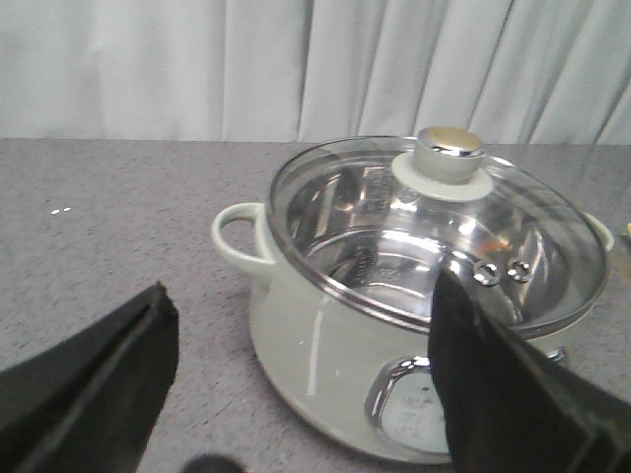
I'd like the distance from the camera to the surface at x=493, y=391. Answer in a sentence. The depth at the surface at x=493, y=391 is 9 centimeters.
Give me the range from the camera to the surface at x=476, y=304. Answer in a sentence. The surface at x=476, y=304 lies at roughly 10 centimeters from the camera.
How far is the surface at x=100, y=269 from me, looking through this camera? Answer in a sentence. Along the camera's viewing axis, the surface at x=100, y=269 is 47 centimeters out.
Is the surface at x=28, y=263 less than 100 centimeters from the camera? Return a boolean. True
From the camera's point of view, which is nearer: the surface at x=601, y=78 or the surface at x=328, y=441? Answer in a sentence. The surface at x=601, y=78 and the surface at x=328, y=441 differ in depth, and the closer of them is the surface at x=328, y=441.
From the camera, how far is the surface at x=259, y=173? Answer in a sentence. The surface at x=259, y=173 lies at roughly 65 centimeters from the camera.
